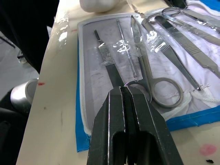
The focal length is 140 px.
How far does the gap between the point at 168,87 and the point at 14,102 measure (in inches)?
10.93

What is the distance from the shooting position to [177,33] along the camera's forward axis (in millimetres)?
129

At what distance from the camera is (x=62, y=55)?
0.510ft

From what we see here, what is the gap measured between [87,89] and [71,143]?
40 mm

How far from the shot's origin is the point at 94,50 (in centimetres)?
13.7

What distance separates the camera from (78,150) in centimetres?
8.6

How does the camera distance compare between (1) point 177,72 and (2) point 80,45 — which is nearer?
(1) point 177,72

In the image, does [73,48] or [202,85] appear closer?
[202,85]

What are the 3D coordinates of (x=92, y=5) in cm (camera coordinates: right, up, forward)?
(-2.9, 12.5, 22.1)

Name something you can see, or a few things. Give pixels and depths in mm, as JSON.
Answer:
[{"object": "instruments", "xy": [172, 57], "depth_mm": 112}]

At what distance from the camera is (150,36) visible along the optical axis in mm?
131

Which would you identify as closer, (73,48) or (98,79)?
(98,79)

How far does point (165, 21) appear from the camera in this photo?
0.472ft

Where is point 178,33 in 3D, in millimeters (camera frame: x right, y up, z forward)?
(66, 46, 128)

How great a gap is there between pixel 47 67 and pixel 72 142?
3.63 inches

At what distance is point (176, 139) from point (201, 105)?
28 mm

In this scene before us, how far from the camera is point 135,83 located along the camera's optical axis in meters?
0.100

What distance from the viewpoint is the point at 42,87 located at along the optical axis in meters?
0.129
